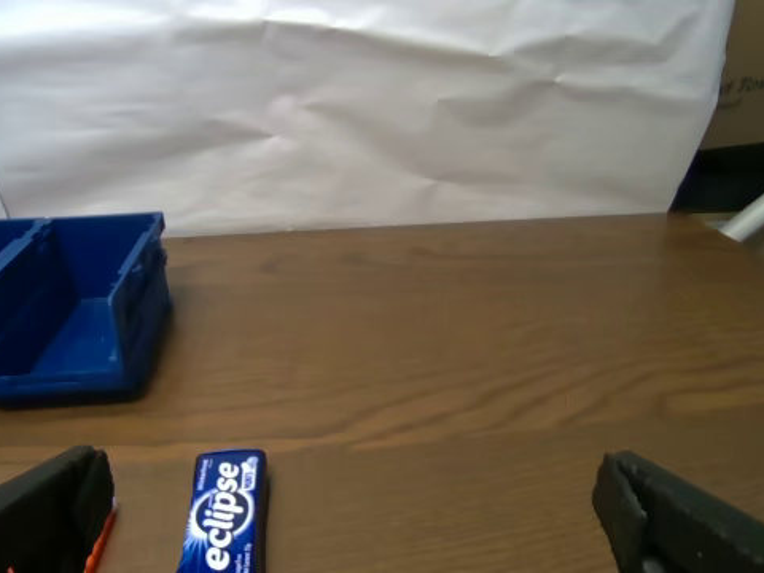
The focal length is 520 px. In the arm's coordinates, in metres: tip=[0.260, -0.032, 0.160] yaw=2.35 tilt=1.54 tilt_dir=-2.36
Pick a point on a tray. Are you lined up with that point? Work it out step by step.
Tray: pixel (61, 311)
Going straight down, the gripper lands: below the picture
Offset right in the picture ≈ -0.261 m
Offset up in the picture ≈ 0.301 m
Picture right, in the arm's axes = (cos(yaw), sin(yaw)) = (cos(2.35), sin(2.35)) = (-0.703, 0.711)
Picture up, in the arm's axes = (-sin(yaw), cos(yaw)) = (-0.711, -0.703)
Move = offset right · picture right + offset up · picture up = -0.261 · (-0.703, 0.711) + 0.301 · (-0.711, -0.703) = (-0.031, -0.397) m
Goal = tip + move = (0.260, -0.032) + (-0.031, -0.397) = (0.229, -0.429) m
Distance to move = √((-0.031)² + (-0.397)²) = 0.398 m
Lined up (within 0.02 m)? 0.398 ≥ 0.02, so no
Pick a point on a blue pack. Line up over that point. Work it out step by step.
Blue pack: pixel (222, 510)
Going straight down, the gripper lands: below the picture
Offset right in the picture ≈ -0.071 m
Offset up in the picture ≈ 0.099 m
Picture right, in the arm's axes = (cos(yaw), sin(yaw)) = (cos(2.35), sin(2.35)) = (-0.703, 0.711)
Picture up, in the arm's axes = (-sin(yaw), cos(yaw)) = (-0.711, -0.703)
Move = offset right · picture right + offset up · picture up = -0.071 · (-0.703, 0.711) + 0.099 · (-0.711, -0.703) = (-0.020, -0.120) m
Goal = tip + move = (0.260, -0.032) + (-0.020, -0.120) = (0.240, -0.152) m
Distance to move = √((-0.020)² + (-0.120)²) = 0.122 m
Lined up already (within 0.02 m)? 0.122 ≥ 0.02, so no
